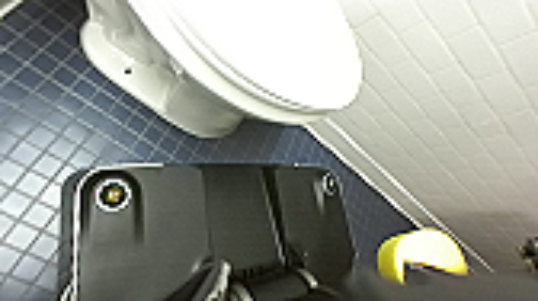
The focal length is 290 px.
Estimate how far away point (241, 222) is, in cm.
66.9
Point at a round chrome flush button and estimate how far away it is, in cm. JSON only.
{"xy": [113, 190], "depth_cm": 49.5}
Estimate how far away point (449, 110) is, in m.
0.87
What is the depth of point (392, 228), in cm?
140.9
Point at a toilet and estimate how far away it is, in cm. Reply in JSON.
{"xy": [222, 62], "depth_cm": 48.0}
